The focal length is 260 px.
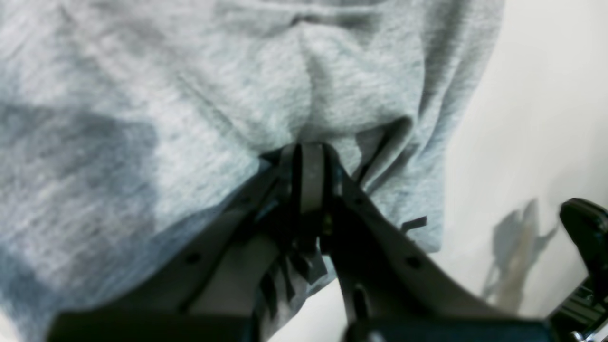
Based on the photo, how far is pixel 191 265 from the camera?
0.06 m

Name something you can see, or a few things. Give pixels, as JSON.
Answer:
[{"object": "T-shirt", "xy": [237, 95]}]

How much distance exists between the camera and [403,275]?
58 mm

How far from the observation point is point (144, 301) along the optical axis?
0.162ft

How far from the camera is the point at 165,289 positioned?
0.174 feet

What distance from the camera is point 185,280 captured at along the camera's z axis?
55 millimetres

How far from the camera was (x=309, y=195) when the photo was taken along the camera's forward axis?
93 millimetres
